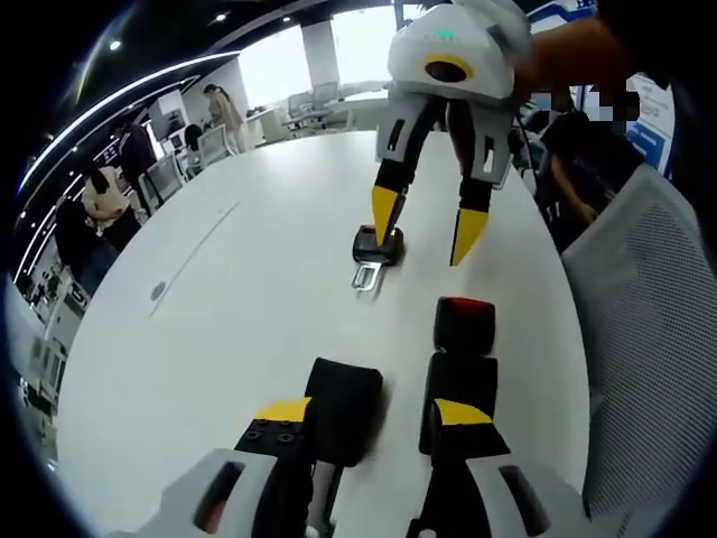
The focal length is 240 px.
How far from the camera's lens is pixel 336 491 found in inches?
5.00

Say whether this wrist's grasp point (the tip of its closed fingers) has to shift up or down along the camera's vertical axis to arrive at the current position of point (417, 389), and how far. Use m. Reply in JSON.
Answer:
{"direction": "down", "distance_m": 0.023}

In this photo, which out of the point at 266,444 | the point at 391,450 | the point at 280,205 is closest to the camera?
the point at 266,444

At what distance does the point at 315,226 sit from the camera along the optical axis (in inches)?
12.53

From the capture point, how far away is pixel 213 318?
23.7cm

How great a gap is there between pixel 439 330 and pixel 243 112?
14.032 feet

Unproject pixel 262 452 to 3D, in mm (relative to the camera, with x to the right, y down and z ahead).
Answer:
(-37, 56, 61)

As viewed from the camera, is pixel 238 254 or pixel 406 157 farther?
pixel 238 254

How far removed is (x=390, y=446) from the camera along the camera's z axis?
0.15 meters

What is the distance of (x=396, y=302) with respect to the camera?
22.9 cm

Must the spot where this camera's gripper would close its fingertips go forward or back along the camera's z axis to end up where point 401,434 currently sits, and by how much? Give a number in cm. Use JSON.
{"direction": "forward", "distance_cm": 3.9}

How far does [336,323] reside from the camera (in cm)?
22.0

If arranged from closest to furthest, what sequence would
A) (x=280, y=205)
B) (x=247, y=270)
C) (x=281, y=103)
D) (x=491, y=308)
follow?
1. (x=491, y=308)
2. (x=247, y=270)
3. (x=280, y=205)
4. (x=281, y=103)

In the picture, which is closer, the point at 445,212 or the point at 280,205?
the point at 445,212

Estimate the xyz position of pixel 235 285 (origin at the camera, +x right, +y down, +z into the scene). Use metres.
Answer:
(-0.170, -0.003, 0.267)

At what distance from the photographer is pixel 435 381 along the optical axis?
5.83 inches

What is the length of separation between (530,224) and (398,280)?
0.23 metres

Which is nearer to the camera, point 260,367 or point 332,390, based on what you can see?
point 332,390

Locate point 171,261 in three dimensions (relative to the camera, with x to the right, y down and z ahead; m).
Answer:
(-0.370, -0.048, 0.328)

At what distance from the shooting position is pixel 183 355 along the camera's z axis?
0.684 feet

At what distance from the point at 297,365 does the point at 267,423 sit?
12.1 centimetres

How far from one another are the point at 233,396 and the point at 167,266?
31.9 centimetres

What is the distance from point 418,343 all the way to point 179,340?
0.925ft

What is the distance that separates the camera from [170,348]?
8.50 inches

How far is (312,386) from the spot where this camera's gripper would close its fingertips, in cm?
6.1

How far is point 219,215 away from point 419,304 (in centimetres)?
42.4

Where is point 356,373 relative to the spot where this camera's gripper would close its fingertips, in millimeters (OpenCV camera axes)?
(-13, 2, 43)
